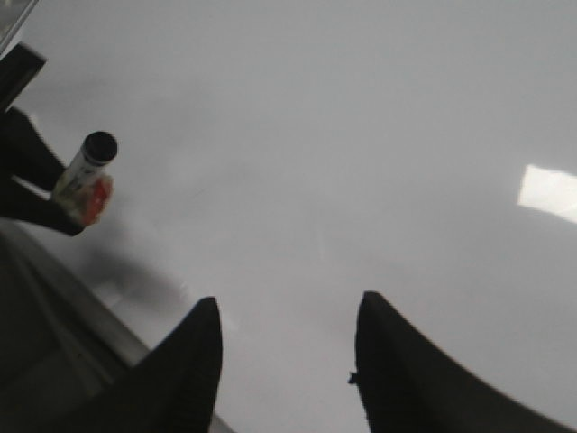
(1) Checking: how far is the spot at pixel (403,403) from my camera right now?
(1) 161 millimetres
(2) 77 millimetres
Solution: (2) 77 millimetres
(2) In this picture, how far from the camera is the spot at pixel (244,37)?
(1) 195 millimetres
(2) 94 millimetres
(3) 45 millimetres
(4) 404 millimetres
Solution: (4) 404 millimetres
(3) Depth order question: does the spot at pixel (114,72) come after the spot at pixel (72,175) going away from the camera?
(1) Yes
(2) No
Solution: (1) Yes
